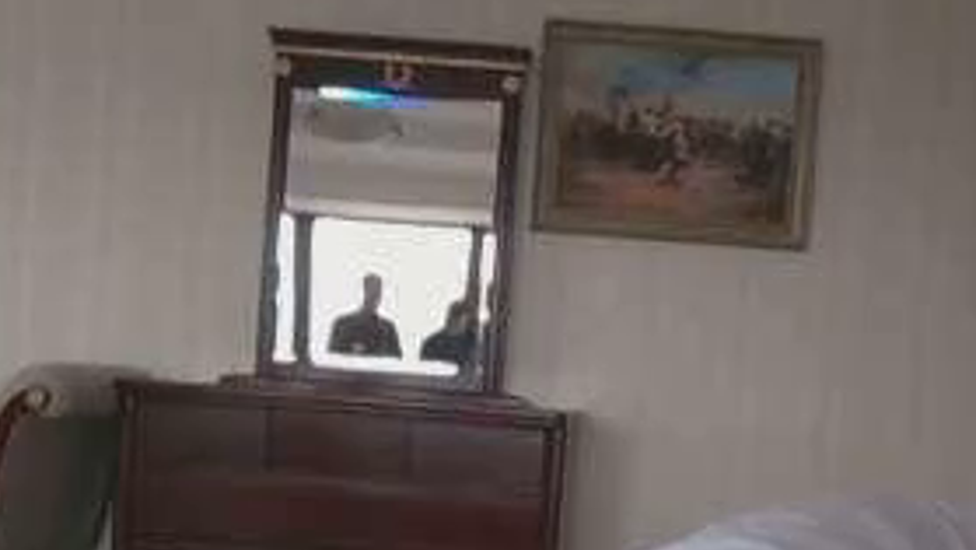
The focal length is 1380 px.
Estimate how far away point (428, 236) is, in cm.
395.5
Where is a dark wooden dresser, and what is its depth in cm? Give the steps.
Pixel: (404, 495)
Endpoints: (121, 473), (561, 503)
Span in pixels = √((561 − 121)² + (503 − 473)²) = 441 px
Real span ≈ 113.3 cm
Distance = focal length × real span / span in pixels = 1380 × 113.3 / 441 = 354.5 cm
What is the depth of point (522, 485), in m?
3.55
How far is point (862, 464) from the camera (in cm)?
404.9
